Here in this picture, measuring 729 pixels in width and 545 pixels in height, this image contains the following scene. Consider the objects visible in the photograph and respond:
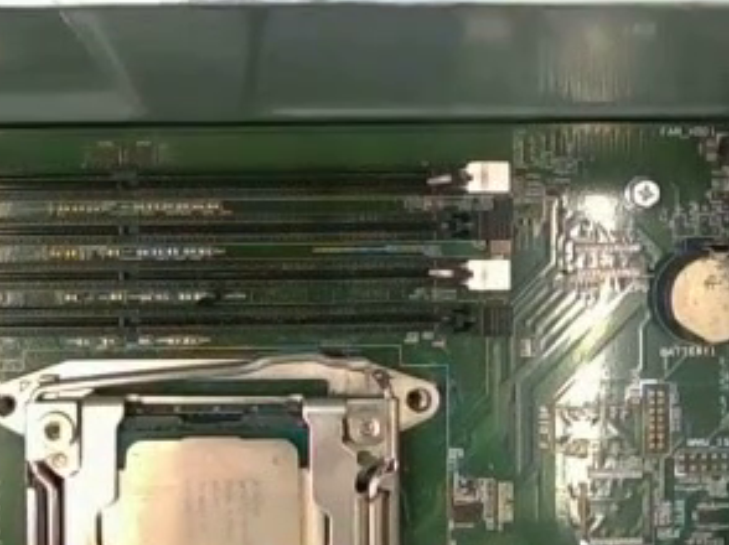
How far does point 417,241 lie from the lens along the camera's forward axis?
0.226 metres

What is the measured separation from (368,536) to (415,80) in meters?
0.104

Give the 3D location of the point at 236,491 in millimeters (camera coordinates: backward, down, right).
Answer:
(-217, 48, -28)

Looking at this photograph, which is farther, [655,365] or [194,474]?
[655,365]

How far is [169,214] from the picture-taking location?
21.9 cm

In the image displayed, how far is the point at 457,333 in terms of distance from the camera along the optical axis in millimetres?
229

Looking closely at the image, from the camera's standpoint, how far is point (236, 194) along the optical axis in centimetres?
22.1

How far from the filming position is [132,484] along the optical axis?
8.41 inches

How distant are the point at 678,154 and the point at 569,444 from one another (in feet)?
0.234

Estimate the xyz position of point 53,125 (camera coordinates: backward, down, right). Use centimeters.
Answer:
(-21.0, -3.3, -6.9)

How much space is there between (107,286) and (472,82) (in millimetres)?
93

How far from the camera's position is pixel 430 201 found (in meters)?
0.225

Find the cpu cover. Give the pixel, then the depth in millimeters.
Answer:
(65,499), 213 millimeters

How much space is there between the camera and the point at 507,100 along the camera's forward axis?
20.0cm

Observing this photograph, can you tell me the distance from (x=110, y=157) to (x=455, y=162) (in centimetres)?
7.8

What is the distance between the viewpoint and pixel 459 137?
22.6 centimetres

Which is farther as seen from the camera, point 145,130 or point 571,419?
point 571,419

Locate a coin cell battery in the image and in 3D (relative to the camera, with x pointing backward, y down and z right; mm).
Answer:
[710,291], at (-232, 4, 77)
